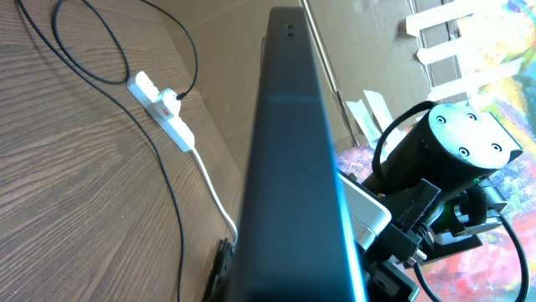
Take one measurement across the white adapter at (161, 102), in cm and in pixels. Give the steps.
Physical size ≈ 19.8 cm
Edges: (136, 74), (193, 138)
Apparent size = √((193 − 136)² + (138 − 74)²) = 86 px
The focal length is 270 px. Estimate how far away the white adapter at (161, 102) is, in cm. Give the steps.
Depth = focal length × physical size ÷ apparent size = 270 × 19.8 ÷ 86 = 62.2 cm
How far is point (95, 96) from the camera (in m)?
0.445
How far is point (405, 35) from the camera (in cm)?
87.7
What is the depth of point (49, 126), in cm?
34.4
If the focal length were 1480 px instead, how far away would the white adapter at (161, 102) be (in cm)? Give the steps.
Depth = focal length × physical size ÷ apparent size = 1480 × 19.8 ÷ 86 = 340.7 cm
